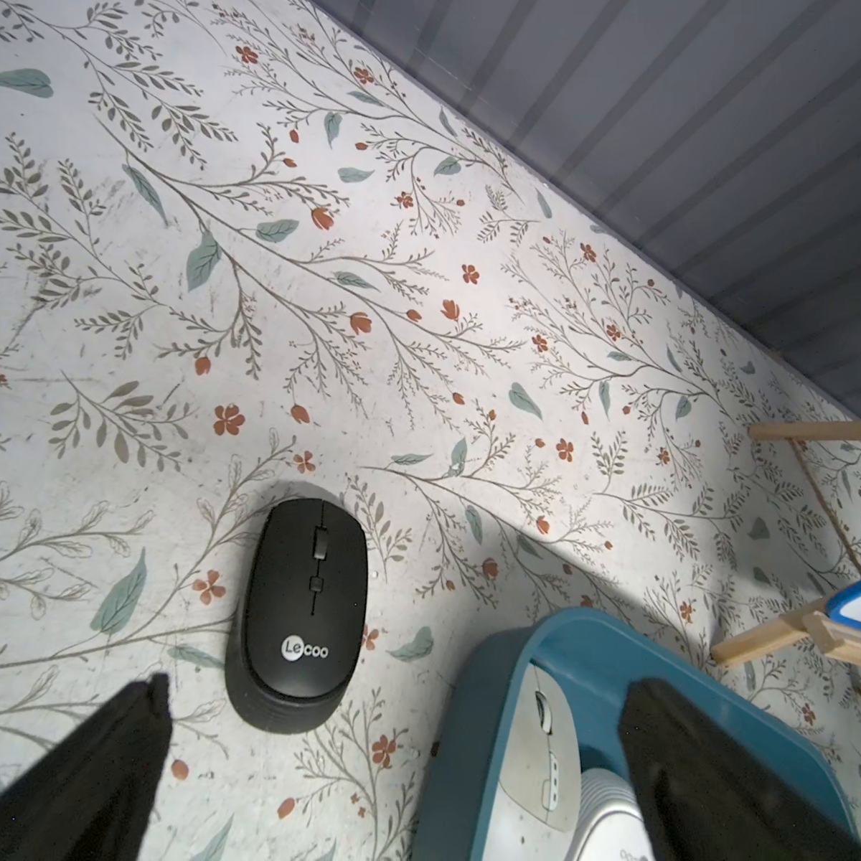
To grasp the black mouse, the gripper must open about 56 mm.
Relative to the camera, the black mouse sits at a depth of 214 mm.
